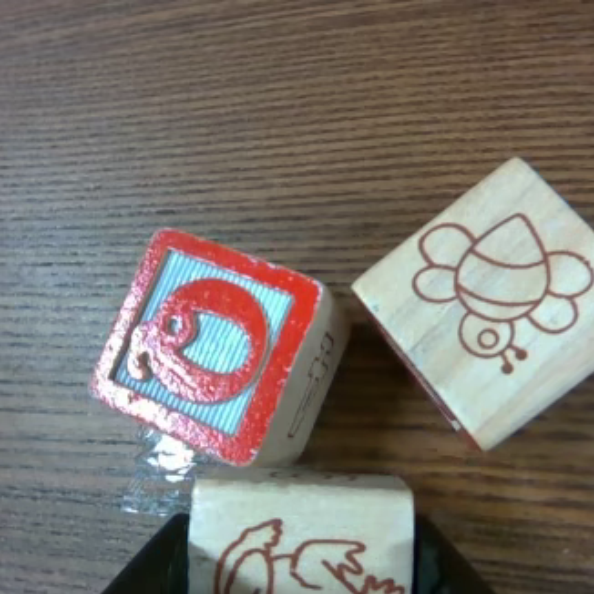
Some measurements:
Which direction should the pale wooden cube at (507,301) be nudged, right or left, to bring it sideways toward the pretzel block at (230,328) in the picture?
Answer: left
Suppose someone at the camera is told the pale wooden cube at (507,301) is leftward of the pretzel block at (230,328). Were they told the truth?
Answer: no
